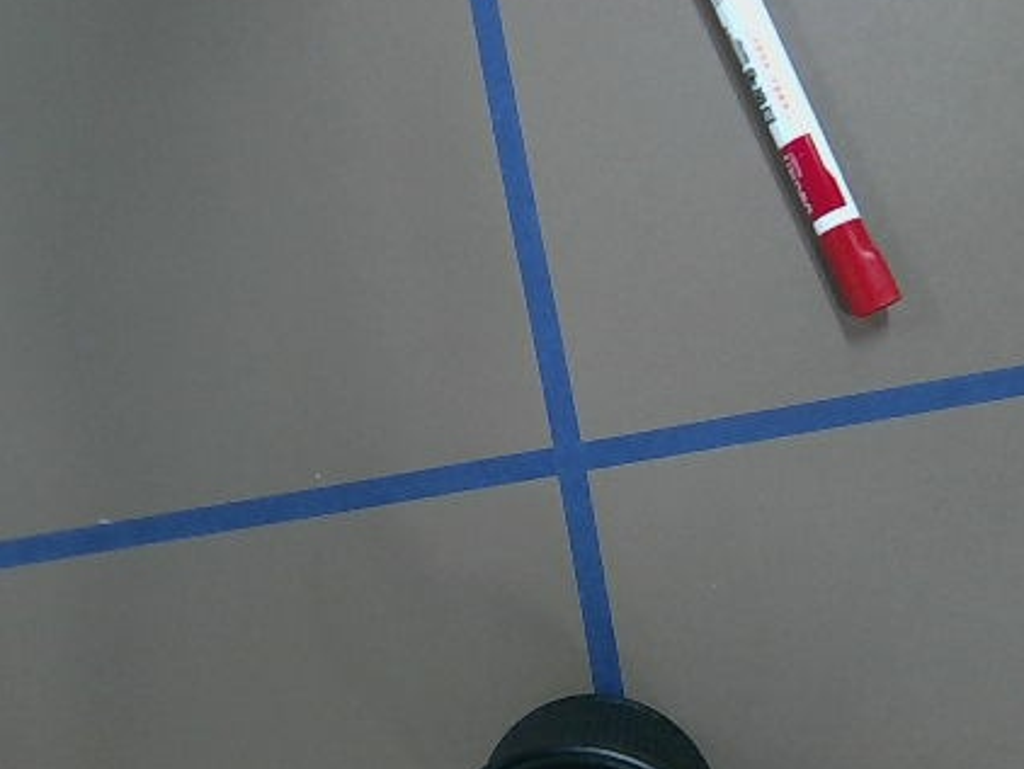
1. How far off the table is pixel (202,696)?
Its height is 0.0 inches.
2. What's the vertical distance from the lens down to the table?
The camera is at 15.8 inches.
